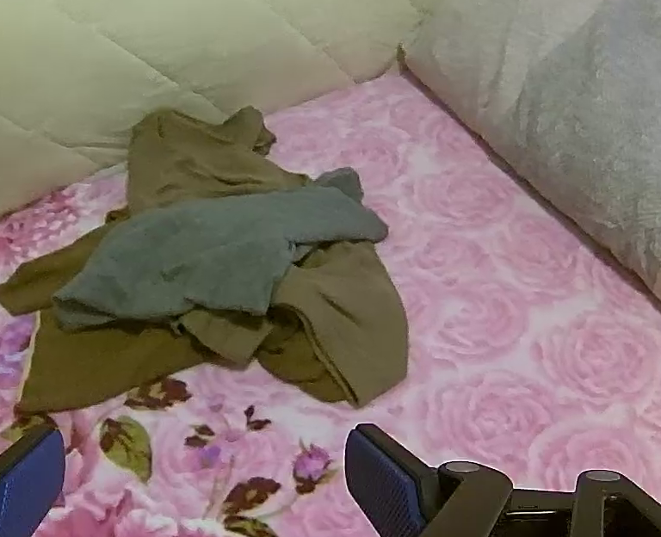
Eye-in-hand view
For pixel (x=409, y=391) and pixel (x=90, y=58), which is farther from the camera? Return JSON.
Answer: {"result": "pixel (x=90, y=58)"}
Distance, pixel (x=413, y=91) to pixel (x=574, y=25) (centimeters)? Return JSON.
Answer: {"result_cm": 30.1}
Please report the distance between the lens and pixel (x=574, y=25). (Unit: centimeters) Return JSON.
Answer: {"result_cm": 86.5}
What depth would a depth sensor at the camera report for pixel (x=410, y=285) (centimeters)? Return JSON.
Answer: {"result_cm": 72.9}
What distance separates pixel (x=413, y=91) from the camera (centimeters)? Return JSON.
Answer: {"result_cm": 105.1}
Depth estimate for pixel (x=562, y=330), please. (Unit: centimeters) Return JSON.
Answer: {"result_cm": 68.0}
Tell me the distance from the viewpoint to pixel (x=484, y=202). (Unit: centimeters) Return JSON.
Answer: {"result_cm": 83.7}
